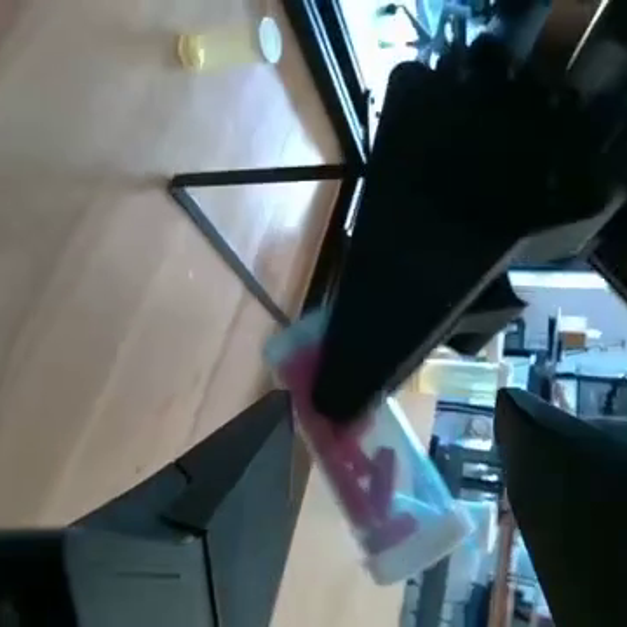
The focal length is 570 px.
Out of the black bar located at (298, 173) and the white cap located at (267, 26), the TCP is closer to the black bar.
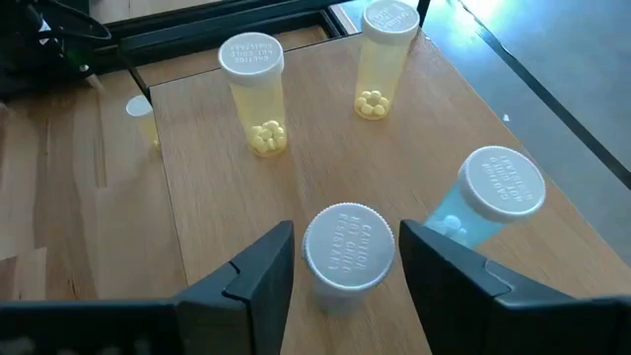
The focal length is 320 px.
Out of the white cap located at (500, 178) and the bottle located at (250, 52), the TCP is closer to the white cap.
